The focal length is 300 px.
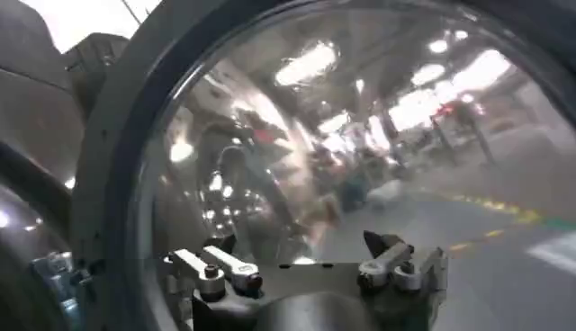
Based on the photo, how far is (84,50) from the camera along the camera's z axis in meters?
0.515

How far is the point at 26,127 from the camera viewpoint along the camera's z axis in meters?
0.330

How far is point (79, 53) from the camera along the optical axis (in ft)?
1.683

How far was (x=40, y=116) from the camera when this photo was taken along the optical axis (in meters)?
0.351

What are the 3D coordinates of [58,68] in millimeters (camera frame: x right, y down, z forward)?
(-320, -136, 413)

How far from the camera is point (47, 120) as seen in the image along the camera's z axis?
35.8cm

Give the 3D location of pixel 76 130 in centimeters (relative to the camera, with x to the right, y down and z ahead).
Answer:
(-27.8, -4.7, 39.2)

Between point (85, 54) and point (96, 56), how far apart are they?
1.6 cm

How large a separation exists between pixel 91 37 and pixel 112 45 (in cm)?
3.3

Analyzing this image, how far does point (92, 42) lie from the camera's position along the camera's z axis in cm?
52.0

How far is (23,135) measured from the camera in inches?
12.68

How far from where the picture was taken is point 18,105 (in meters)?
0.332

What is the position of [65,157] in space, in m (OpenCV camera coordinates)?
(-0.267, -0.010, 0.356)

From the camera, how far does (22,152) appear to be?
0.313m
